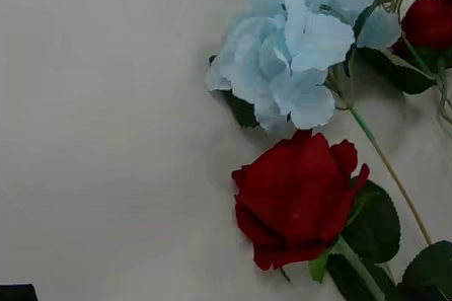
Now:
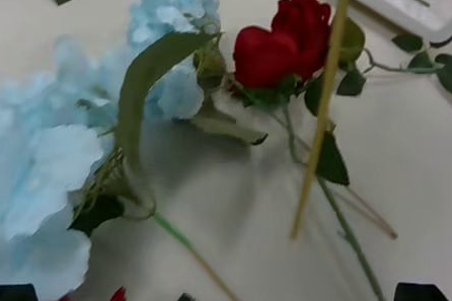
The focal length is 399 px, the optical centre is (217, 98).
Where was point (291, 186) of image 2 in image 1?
[434, 137]
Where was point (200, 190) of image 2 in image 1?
[366, 112]
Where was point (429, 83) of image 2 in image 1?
out of view
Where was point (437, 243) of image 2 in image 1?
out of view
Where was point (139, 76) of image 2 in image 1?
out of view
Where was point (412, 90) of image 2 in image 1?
out of view
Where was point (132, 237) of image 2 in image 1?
hidden
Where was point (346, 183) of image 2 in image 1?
out of view
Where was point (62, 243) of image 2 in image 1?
[315, 93]
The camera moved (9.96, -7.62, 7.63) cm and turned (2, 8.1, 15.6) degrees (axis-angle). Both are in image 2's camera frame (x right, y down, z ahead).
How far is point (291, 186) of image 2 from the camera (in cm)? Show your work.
Match in image 1: (434, 137)
Lens distortion: small
With the camera's turn undone = (434, 137) rotated by (-2, -8.1, -15.6) degrees = (371, 99)
Parallax in y = 99 - 186 = -87 px
Pixels from centre = 99 - 98 = 1 px
Depth = (focal length × move down - pixels from centre × move ahead) / parallax = (399 × (-7.62) - 1 × 7.63) / (-87) = (-3040.38 - 7.63) / (-87) = -3048.01 / (-87) = 35.0 cm
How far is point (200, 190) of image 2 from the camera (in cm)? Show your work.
Match in image 1: (366, 112)
Lens distortion: small
With the camera's turn undone = (366, 112) rotated by (-2, -8.1, -15.6) degrees = (305, 93)
Parallax in x = 305 - 200 = 105 px
Pixels from centre = 305 - 217 = 88 px
Depth = (focal length × move right - pixels from centre × move ahead) / parallax = (399 × 9.96 - 88 × 7.63) / 105 = (3974.04 - 671.44) / 105 = 3302.6 / 105 = 31.5 cm
